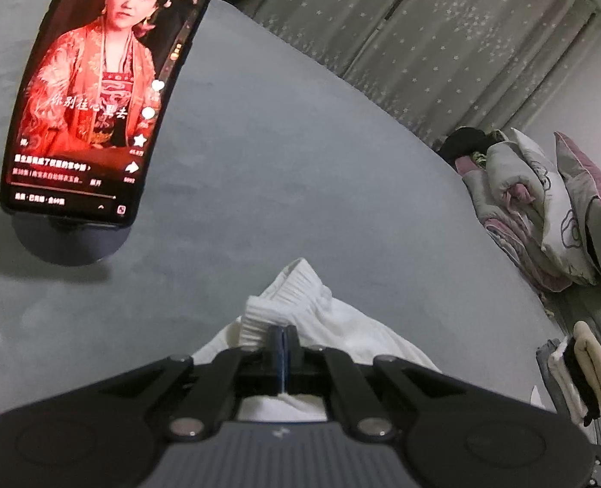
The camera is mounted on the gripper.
1. The spot at <203, 151> closer than the spot at <541, 137>?
Yep
2. What depth would a depth sensor at the camera report for the spot at <487, 179>, in inches? Just the number.
45.0
3. depth of the spot at <394, 263>
[inches] Just the number.
14.5
4. What is the direct line distance between the spot at <541, 137> and the spot at <394, 263>, in inches? Just the number.
94.6
5. Quick one: depth of the spot at <59, 61>, in inches? Just the number.
3.6
6. What's the range from the camera to the spot at <72, 28>, in inches? Just the number.
3.5
